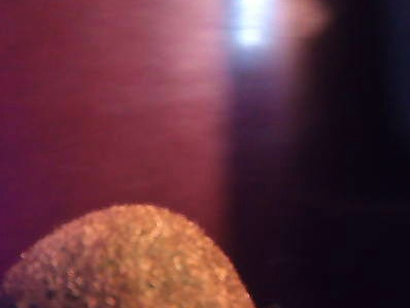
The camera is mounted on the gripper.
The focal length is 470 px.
Which has the lower depth value, the kiwi seen at column 126, row 299 or pixel column 63, row 72?
Answer:
the kiwi seen at column 126, row 299
Range to pixel column 302, row 72 (centimeters)?
Answer:
15.7cm
Pixel column 25, row 264 — depth (centimeters)?
Answer:
8.3cm
What depth does the camera see pixel column 217, row 271 at (centimeters)?
Answer:
8.7cm
Estimate how far from the lens pixel column 112, row 78 is. Give it in centimeters.
Answer:
13.7cm
